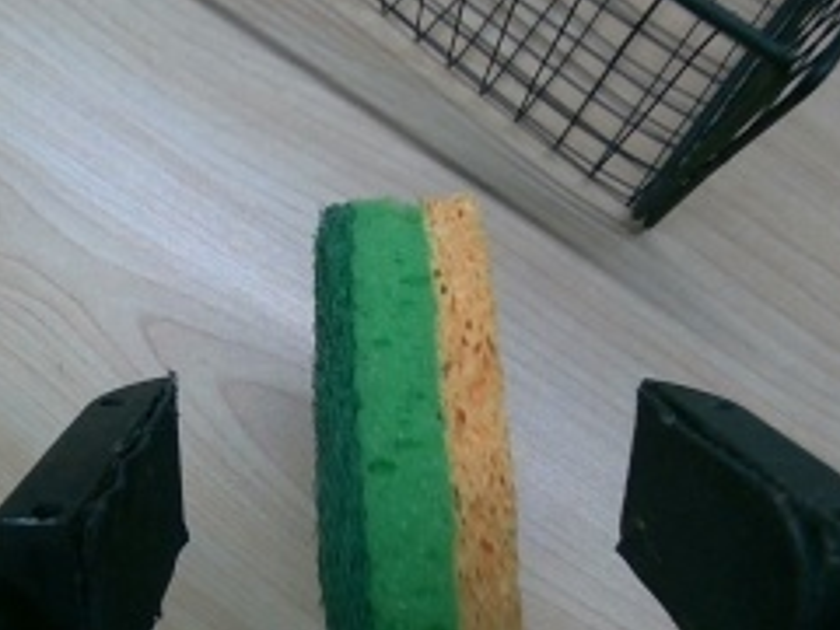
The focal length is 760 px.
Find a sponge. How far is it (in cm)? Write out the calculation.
Pixel: (418, 586)
Endpoints: (318, 463), (507, 455)
Apparent size = √((507 − 318)² + (463 − 455)²) = 189 px
True size ≈ 2.7 cm
Distance from the camera = focal length × true size / apparent size = 760 × 2.7 / 189 = 10.9 cm
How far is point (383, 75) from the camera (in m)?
0.225
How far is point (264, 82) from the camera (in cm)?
22.5
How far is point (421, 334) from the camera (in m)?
0.111
